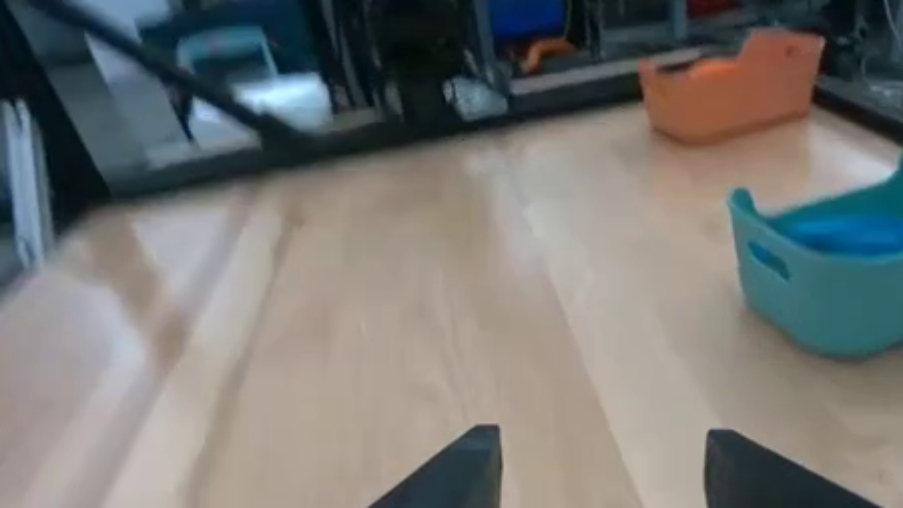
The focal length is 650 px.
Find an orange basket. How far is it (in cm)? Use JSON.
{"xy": [727, 97], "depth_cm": 55.9}
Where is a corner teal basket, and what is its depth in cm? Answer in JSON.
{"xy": [851, 306], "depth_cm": 28.4}
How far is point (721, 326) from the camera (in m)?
0.35
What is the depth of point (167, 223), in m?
0.60
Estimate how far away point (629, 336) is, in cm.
35.1
